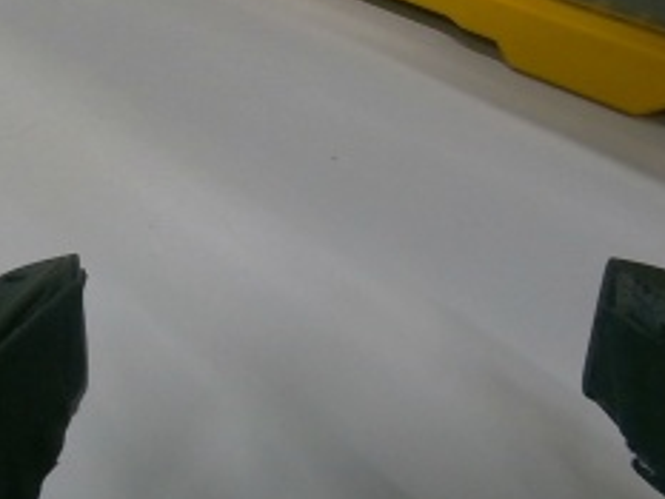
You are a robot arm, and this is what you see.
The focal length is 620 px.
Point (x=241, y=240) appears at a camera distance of 17.3 cm.
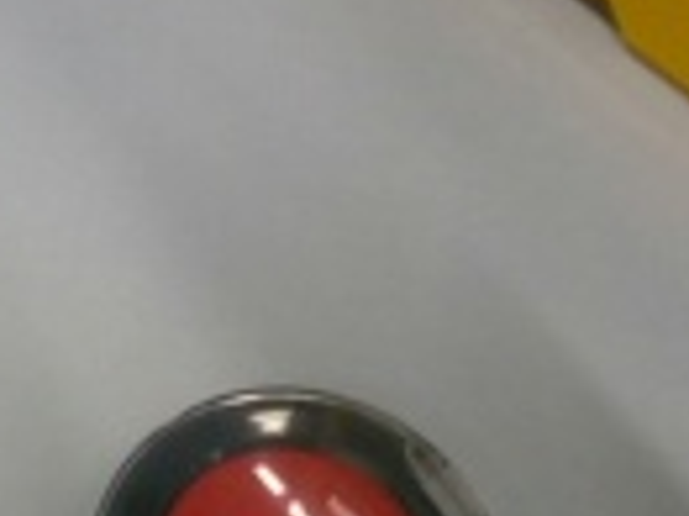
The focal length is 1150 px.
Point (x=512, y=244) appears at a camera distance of 22.9 cm.
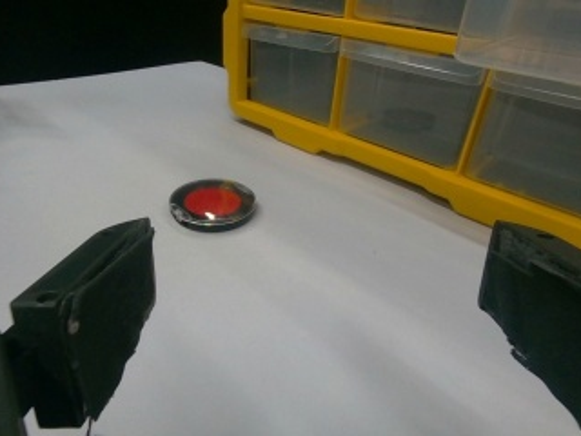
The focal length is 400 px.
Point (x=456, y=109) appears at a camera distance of 29.2 cm.
